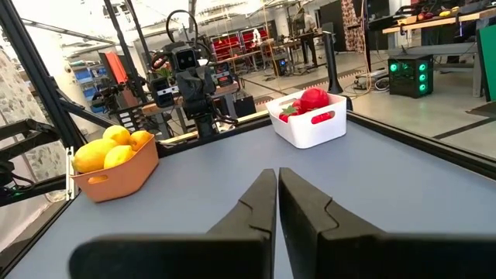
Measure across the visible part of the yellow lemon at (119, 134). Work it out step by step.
True size ≈ 6.2 cm
Edge pixels: (105, 129), (128, 138)
Apparent size = √((128 - 105)² + (138 - 129)²) = 25 px
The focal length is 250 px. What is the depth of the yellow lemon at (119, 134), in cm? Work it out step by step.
Distance = focal length · true size / apparent size = 250 · 6.2 / 25 = 62.0 cm
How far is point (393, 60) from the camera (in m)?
3.22
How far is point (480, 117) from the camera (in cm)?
216.5
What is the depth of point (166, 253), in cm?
3.5
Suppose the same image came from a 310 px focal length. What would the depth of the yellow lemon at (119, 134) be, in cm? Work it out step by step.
Distance = focal length · true size / apparent size = 310 · 6.2 / 25 = 76.9 cm
